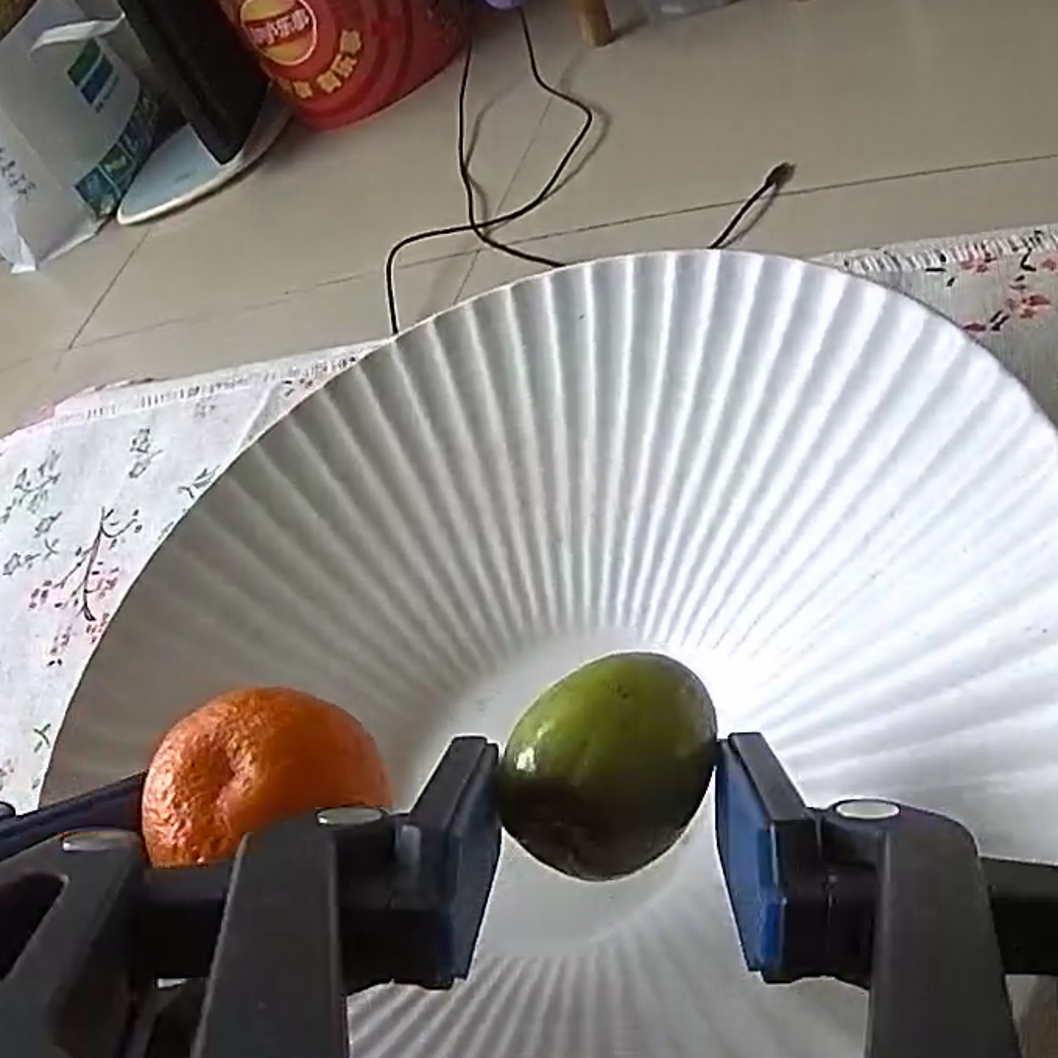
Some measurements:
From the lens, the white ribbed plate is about 0.21 m away.
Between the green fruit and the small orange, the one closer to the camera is the green fruit.
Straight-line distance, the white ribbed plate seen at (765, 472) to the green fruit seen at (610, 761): 0.09 m.
